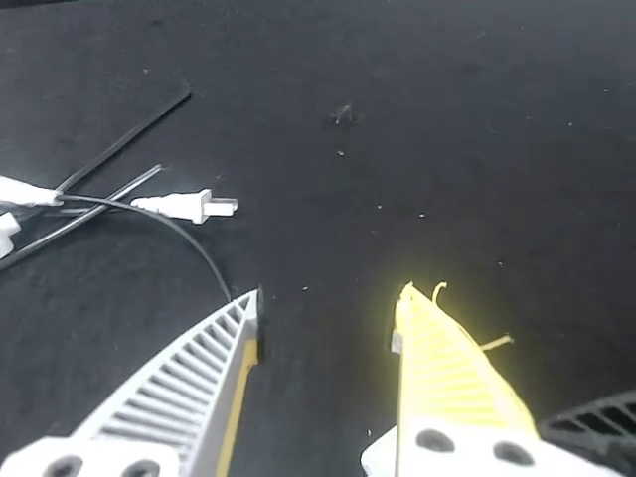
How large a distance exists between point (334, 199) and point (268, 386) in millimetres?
106

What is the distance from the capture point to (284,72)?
0.315 m

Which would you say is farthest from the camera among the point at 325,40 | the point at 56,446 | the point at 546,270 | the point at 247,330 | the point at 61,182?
the point at 325,40

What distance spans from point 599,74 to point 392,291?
0.744 feet

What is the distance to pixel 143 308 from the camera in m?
0.214

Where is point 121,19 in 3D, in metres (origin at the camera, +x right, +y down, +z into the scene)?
(-0.145, -0.166, 0.357)

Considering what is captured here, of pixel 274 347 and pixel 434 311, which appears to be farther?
pixel 274 347

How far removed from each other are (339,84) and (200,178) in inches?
4.62

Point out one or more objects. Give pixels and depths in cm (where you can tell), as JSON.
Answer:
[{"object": "loose plug", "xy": [189, 206], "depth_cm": 22.9}, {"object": "thin black cable", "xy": [189, 238]}]

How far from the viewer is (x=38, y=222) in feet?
0.787

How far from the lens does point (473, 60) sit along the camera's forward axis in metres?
0.319

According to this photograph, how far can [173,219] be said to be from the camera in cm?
24.1

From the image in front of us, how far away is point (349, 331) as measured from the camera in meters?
0.207

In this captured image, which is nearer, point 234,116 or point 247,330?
point 247,330

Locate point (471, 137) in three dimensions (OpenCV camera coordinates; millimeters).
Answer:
(100, -57, 276)

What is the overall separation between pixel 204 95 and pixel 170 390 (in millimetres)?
250

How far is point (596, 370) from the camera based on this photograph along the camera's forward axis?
7.68 inches

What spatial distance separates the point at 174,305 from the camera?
21.4 cm
